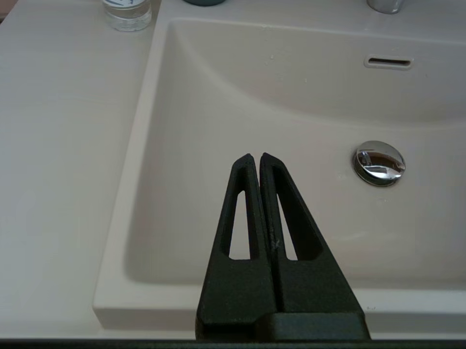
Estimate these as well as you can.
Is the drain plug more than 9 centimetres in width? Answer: No.
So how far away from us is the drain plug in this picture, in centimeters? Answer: 43.1 centimetres.
